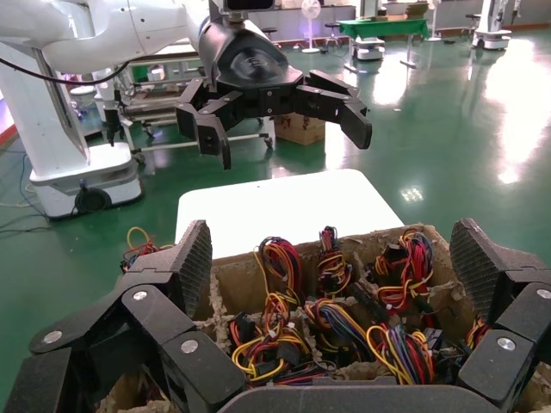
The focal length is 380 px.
How far from the camera would you say the point at x=479, y=101 is? 3.4 meters
Need depth of the point at x=26, y=89 from the camera. 2.0 meters
For the point at x=544, y=243 and the point at x=484, y=212, which is farther from the camera? the point at x=484, y=212
Which is nearer to us in this shot, the point at x=202, y=206 or the point at x=7, y=173? the point at x=202, y=206
what is distance of the point at x=500, y=203 to the camera 2.0 meters
